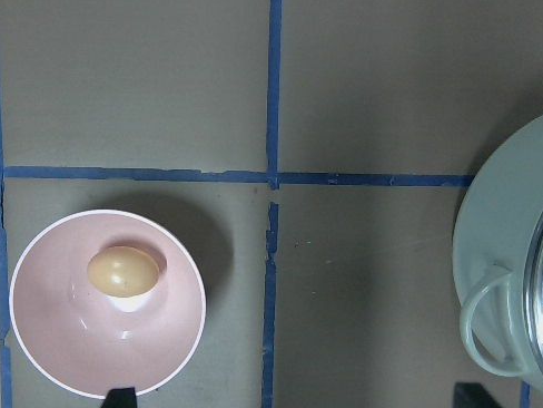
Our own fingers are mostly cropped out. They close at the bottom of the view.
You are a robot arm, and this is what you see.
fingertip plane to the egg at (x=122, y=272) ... 25.9 cm
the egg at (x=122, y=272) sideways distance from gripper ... 11.9 cm left
